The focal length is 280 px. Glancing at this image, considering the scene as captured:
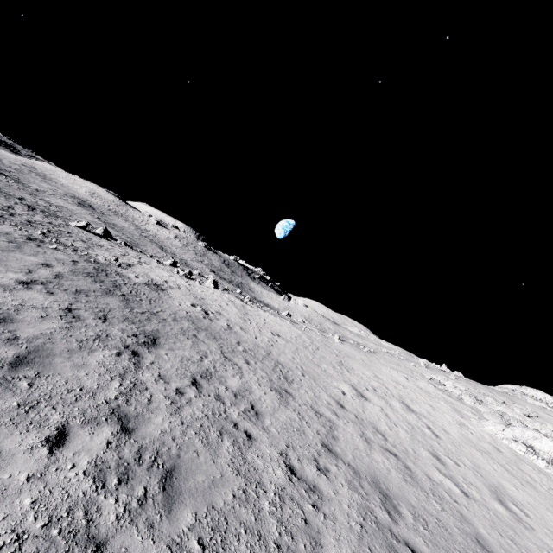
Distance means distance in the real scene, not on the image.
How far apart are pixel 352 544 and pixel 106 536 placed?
432 centimetres

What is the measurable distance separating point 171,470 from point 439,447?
11.9m

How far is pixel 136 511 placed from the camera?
12.9ft

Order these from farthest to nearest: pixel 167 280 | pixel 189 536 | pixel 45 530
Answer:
pixel 167 280 > pixel 189 536 > pixel 45 530

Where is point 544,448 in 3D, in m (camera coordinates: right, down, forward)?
(13.21, 8.49, 13.62)

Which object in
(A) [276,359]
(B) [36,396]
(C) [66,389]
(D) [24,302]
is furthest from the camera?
(A) [276,359]

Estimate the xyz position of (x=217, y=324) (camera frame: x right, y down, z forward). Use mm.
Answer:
(-3468, 2810, 16203)

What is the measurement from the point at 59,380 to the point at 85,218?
55366 millimetres

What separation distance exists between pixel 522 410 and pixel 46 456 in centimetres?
2562

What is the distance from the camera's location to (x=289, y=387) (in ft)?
38.0

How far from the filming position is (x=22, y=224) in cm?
1888

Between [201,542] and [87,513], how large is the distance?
1601 millimetres

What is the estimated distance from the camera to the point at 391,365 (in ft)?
76.0

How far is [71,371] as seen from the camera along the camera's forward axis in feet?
20.0

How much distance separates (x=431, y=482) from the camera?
29.3 ft

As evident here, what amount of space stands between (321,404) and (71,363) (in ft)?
28.9

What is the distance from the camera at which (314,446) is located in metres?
7.96

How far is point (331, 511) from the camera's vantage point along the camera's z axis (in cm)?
577

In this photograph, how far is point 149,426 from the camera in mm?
5652

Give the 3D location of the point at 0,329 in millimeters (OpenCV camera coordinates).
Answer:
(-6244, 1202, 6254)

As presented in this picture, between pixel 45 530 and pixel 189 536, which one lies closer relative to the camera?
pixel 45 530

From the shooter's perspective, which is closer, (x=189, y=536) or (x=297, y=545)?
(x=189, y=536)

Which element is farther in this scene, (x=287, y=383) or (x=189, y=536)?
(x=287, y=383)
